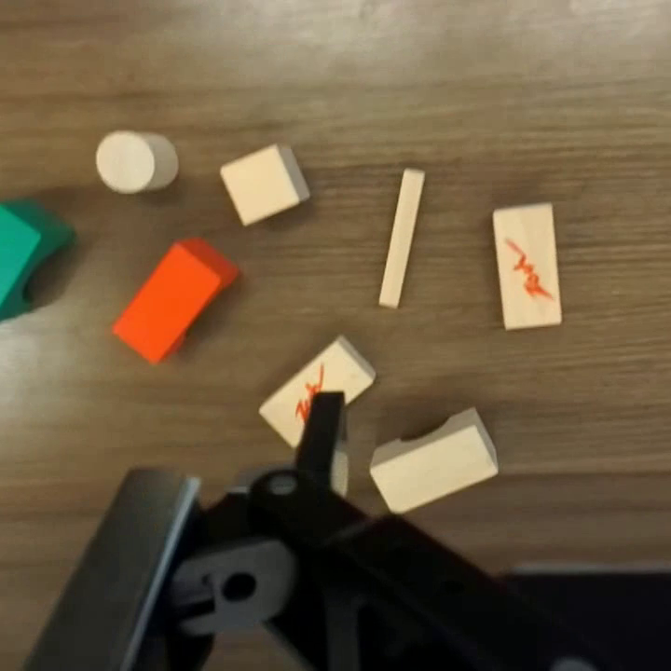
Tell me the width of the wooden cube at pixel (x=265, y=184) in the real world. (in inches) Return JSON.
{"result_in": 1.4}
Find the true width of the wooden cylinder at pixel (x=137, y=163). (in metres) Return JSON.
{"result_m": 0.036}
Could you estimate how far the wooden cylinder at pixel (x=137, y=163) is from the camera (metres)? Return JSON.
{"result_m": 0.313}
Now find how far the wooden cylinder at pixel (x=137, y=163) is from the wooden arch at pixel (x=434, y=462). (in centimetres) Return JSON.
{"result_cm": 20.1}
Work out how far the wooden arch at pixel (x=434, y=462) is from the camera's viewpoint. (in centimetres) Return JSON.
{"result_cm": 34.7}
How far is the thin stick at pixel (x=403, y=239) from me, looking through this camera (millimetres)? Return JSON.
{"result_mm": 340}
